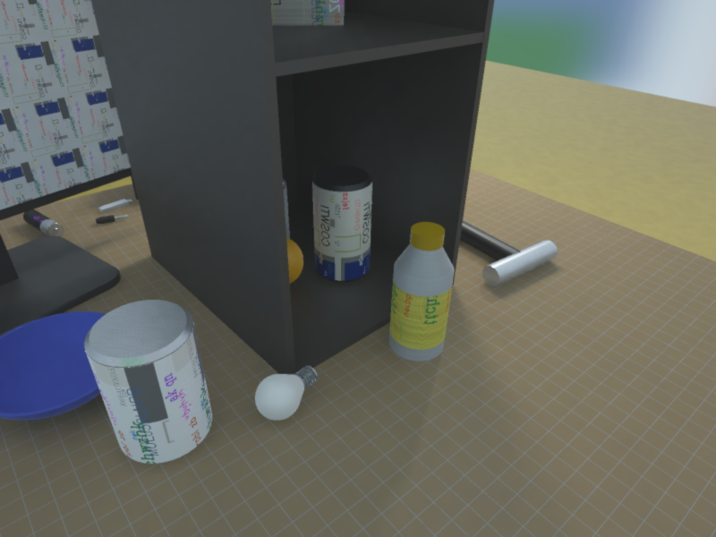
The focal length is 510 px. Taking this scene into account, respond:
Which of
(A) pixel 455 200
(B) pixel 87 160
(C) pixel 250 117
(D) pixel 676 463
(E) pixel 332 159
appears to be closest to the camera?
(C) pixel 250 117

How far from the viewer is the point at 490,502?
14.77 inches

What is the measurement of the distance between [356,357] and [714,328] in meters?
0.391

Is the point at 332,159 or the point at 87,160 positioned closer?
the point at 87,160

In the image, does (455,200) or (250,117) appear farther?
(455,200)

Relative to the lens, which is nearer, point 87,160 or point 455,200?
point 455,200

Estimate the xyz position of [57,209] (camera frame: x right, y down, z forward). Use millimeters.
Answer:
(-451, -88, 764)

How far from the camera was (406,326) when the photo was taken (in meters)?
0.482

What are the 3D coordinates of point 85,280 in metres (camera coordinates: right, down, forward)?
(-0.316, 0.014, 0.591)

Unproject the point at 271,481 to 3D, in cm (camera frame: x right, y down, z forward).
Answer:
(-6.6, 16.2, 38.7)

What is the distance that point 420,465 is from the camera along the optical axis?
0.401m

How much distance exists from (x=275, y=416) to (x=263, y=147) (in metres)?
0.216

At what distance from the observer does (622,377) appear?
1.597 ft

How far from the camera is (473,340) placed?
528 millimetres

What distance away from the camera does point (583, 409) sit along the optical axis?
1.483 ft

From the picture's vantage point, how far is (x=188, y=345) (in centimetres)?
36.6

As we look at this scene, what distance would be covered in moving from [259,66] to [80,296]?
378mm

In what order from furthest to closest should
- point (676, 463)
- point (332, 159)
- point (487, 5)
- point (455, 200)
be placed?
1. point (332, 159)
2. point (455, 200)
3. point (487, 5)
4. point (676, 463)

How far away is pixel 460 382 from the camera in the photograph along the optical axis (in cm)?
47.7

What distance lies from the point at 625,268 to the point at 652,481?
0.328 m

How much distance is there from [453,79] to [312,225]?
0.972 feet

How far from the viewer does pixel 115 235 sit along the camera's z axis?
700mm

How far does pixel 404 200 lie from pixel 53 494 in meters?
0.443
